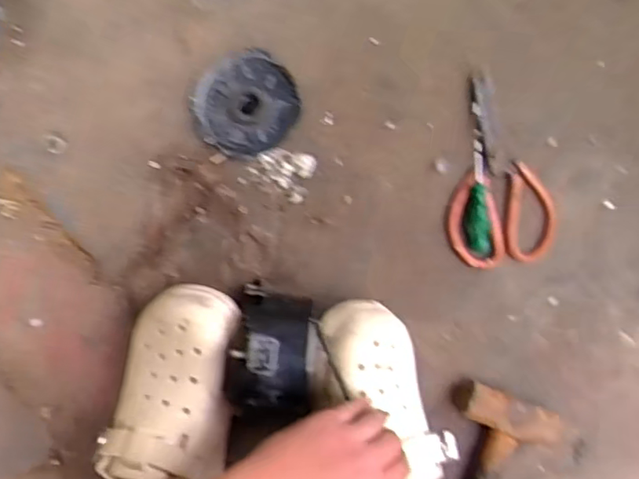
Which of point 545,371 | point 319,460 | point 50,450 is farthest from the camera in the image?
point 545,371

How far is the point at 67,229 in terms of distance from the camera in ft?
1.806

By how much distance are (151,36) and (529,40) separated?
0.384 meters

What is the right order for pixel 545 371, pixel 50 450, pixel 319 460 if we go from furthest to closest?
pixel 545 371 → pixel 50 450 → pixel 319 460

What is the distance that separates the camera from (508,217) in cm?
58.0

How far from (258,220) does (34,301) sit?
0.750 feet

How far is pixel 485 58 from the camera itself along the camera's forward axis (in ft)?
1.929

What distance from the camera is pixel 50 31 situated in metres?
0.543

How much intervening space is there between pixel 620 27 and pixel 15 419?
76.0 centimetres

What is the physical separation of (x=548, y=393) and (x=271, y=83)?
1.422 ft

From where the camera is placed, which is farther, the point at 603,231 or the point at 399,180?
the point at 603,231

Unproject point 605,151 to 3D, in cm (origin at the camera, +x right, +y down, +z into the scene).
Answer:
(29.8, -9.2, 59.0)

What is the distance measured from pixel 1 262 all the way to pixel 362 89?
0.392 meters

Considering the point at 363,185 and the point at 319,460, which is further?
the point at 363,185

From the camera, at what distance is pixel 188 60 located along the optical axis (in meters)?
0.554

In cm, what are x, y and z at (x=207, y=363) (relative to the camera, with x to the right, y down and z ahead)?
(-9.4, 10.4, 47.5)

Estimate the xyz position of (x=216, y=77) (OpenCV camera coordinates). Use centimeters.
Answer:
(-10.2, -16.0, 55.8)

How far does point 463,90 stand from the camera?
58.0 centimetres

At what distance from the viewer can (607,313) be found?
1.975 feet

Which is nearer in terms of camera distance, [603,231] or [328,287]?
[328,287]

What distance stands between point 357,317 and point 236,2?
13.11 inches

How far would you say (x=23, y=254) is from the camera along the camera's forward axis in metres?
0.548

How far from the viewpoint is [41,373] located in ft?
1.792
